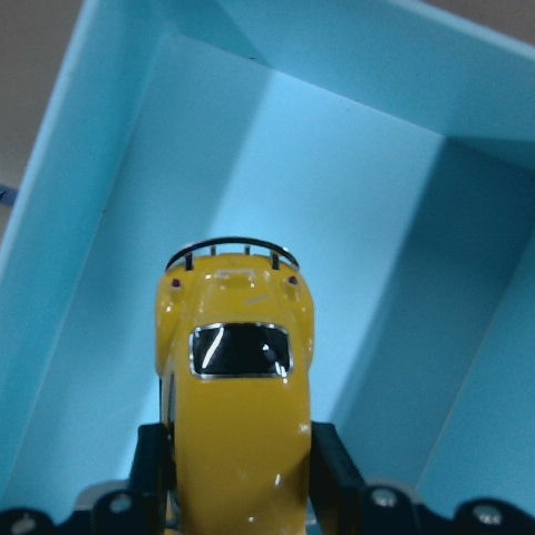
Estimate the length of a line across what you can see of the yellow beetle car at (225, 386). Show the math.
Actual size ≈ 4.4 cm
Endpoints: (161, 386), (308, 386)
Size in the image = 308 − 161 = 147 px
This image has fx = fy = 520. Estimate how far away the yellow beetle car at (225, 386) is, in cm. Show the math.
Depth = focal length × actual size ÷ size in the image = 520 × 4.4 ÷ 147 = 15.6 cm
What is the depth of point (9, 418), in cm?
25.5
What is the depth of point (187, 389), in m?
0.140
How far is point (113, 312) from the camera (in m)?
0.281
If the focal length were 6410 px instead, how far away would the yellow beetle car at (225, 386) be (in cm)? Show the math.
Depth = focal length × actual size ÷ size in the image = 6410 × 4.4 ÷ 147 = 191.9 cm
